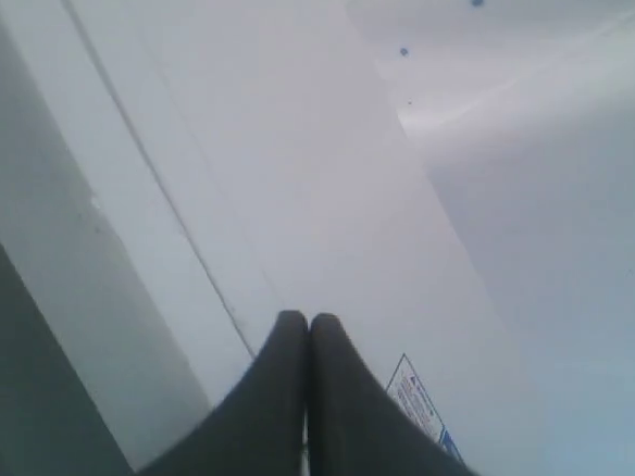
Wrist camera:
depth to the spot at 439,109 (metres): 0.50
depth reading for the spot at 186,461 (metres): 0.07
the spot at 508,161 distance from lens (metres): 0.49
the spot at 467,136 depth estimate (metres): 0.50
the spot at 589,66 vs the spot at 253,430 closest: spot at 253,430
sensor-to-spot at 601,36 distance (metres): 0.44
